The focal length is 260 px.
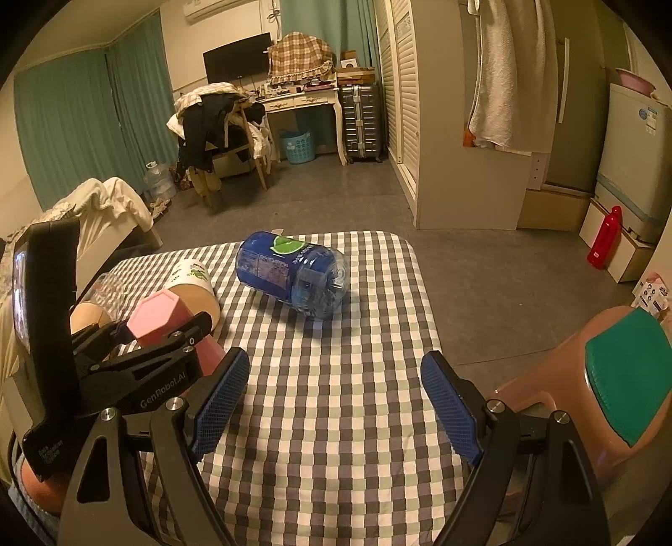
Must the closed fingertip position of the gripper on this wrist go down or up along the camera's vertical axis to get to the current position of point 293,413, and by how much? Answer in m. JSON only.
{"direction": "down", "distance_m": 0.071}

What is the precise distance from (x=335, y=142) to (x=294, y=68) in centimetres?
86.6

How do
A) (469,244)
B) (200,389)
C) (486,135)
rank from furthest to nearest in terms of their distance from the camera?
1. (469,244)
2. (486,135)
3. (200,389)

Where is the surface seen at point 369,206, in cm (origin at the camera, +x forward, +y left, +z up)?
(149.7, -19.9, 44.6)

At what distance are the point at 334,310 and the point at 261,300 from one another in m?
0.089

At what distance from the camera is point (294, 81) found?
69.30 inches

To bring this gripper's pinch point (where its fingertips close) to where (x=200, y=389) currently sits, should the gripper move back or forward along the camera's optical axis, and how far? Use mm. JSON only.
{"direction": "back", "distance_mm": 51}

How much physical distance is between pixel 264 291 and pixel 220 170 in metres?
2.370

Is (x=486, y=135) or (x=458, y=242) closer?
(x=486, y=135)

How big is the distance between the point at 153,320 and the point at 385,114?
2.456 metres

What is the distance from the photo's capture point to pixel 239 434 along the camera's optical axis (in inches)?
6.95

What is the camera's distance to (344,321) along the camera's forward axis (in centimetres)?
25.5

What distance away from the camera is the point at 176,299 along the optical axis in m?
0.167

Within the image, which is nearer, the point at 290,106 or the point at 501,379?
the point at 501,379

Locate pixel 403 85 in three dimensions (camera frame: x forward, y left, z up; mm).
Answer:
(1265, -433, 1253)

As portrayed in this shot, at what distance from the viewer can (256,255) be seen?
0.249 m

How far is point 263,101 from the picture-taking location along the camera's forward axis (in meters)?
1.729

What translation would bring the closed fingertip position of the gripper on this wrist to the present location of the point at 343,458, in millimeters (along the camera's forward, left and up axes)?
(29, -5, -94)

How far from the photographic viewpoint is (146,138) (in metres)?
2.300

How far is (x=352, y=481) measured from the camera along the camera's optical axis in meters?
0.144

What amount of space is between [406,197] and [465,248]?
1.806 ft

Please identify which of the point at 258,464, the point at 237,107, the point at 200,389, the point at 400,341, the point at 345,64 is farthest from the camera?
the point at 345,64

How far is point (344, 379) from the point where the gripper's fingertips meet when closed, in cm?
9.3

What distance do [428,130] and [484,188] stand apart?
1.331 feet

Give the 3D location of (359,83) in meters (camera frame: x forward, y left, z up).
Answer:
(1.629, -0.186, 1.591)

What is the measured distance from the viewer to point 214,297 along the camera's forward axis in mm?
243

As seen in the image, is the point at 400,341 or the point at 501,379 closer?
the point at 400,341
